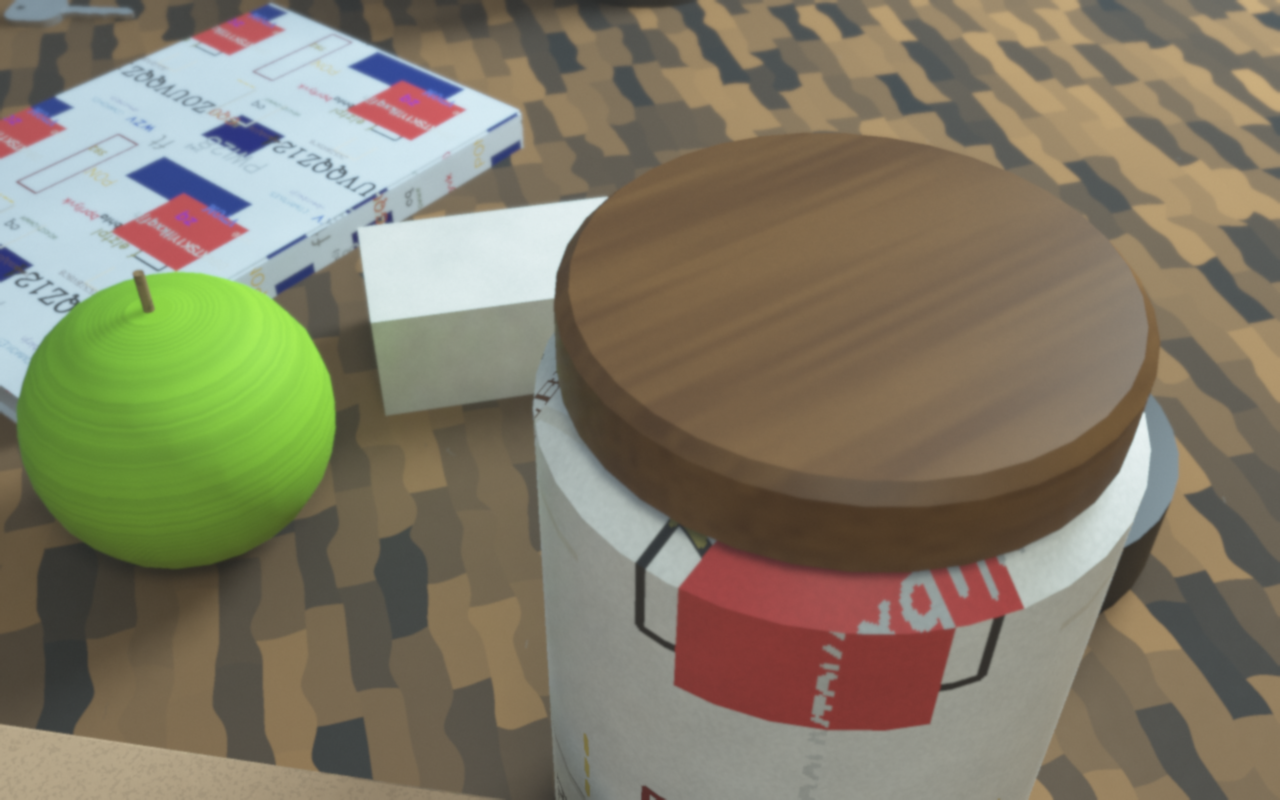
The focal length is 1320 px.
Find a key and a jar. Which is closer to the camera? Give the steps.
Key: pixel (56, 13), depth ≈ 53.7 cm
Jar: pixel (831, 473), depth ≈ 14.6 cm
Comparison: 14.6 < 53.7
Closer to the camera: jar
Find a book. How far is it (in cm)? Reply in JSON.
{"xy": [224, 167], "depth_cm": 43.1}
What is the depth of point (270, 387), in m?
0.292
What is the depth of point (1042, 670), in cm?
17.3
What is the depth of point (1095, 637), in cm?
30.9
